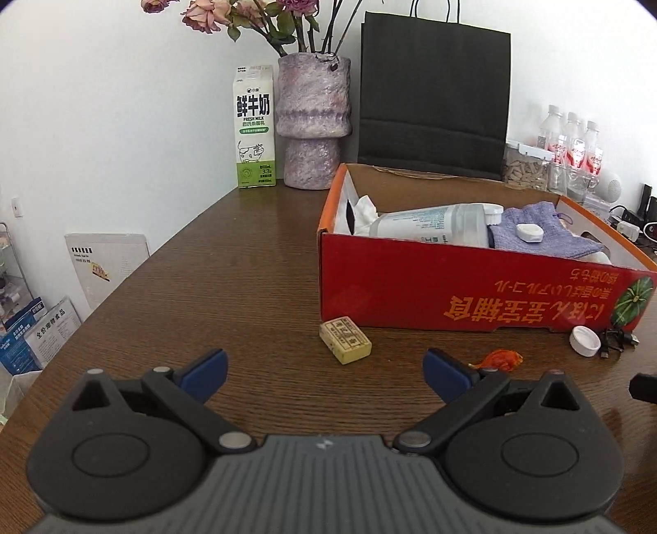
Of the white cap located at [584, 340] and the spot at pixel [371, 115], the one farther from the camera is the spot at pixel [371, 115].
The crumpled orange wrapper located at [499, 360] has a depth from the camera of 17.0 cm.
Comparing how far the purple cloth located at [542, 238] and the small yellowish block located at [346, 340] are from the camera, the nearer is the small yellowish block.
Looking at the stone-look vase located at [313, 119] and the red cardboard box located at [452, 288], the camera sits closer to the red cardboard box.
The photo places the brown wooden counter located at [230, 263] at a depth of 29.9 cm.
